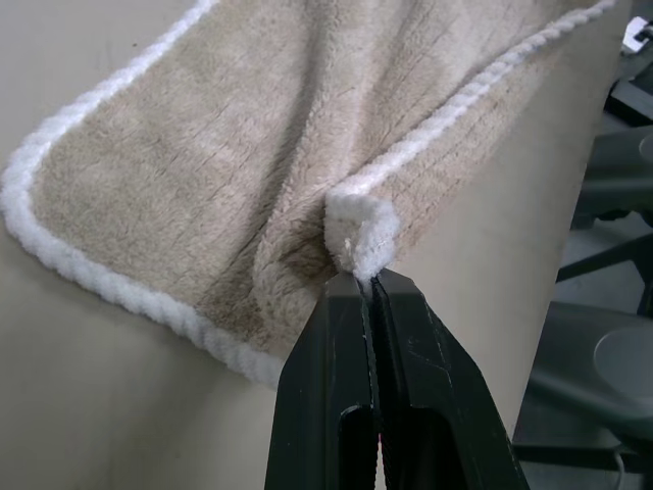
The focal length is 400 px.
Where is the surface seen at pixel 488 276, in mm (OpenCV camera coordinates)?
(69, 13, 178)

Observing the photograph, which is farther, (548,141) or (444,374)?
(548,141)

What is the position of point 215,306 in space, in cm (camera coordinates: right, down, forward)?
(-4.0, 2.0, 13.8)

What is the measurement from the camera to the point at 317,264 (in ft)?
0.39

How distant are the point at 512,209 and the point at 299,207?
0.12 meters

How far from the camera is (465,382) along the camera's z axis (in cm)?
6.2

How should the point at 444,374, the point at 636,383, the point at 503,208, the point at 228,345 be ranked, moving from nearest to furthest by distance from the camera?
1. the point at 444,374
2. the point at 228,345
3. the point at 503,208
4. the point at 636,383

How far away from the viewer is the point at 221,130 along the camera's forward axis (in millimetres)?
163

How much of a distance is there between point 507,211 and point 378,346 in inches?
5.59

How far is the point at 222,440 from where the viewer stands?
0.14m

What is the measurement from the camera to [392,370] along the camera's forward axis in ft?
0.21

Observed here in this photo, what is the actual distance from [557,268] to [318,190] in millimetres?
126

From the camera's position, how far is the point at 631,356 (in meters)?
0.30

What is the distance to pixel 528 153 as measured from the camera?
205 mm

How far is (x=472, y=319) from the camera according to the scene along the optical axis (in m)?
0.17

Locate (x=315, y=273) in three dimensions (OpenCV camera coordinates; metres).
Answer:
(-0.005, 0.007, 0.119)

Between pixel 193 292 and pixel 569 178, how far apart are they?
7.50 inches

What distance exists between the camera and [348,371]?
0.06 meters

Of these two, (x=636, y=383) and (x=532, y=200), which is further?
(x=636, y=383)

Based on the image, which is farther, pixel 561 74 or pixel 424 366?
pixel 561 74

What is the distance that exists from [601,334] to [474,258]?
22.6 centimetres

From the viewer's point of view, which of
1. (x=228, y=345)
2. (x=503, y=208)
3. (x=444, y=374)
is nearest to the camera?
(x=444, y=374)

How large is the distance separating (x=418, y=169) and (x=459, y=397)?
0.385 ft
